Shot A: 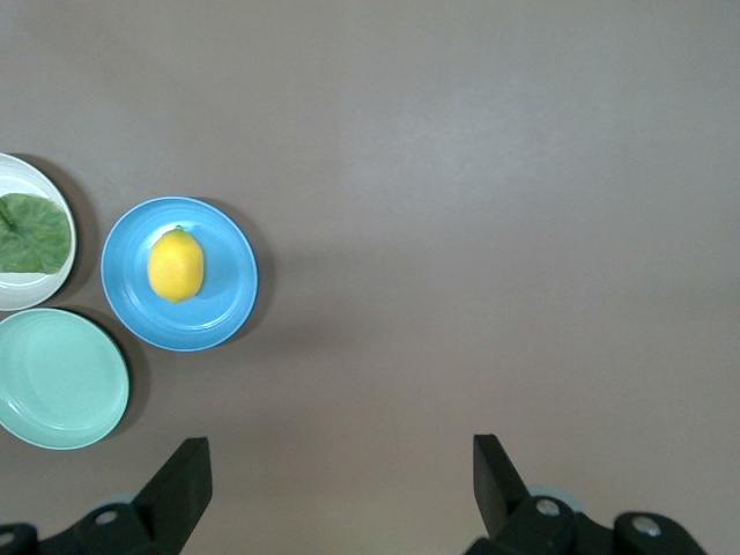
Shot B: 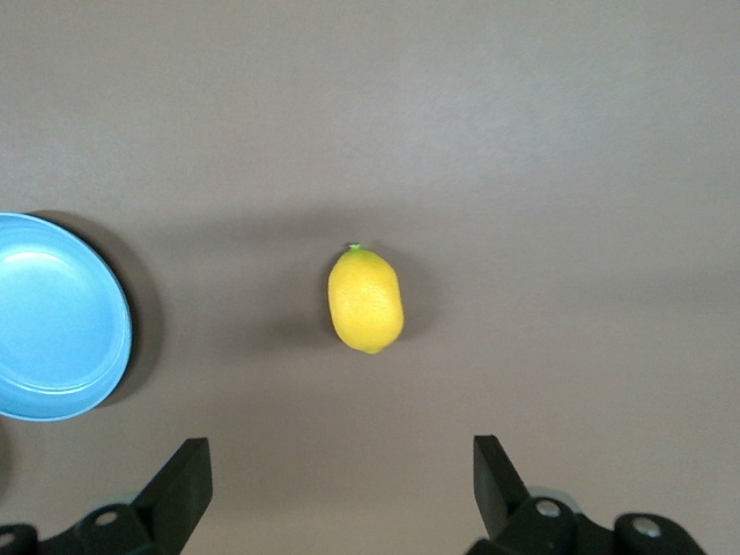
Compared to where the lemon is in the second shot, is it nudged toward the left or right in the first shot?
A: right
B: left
B

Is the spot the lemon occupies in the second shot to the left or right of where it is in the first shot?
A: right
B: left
A

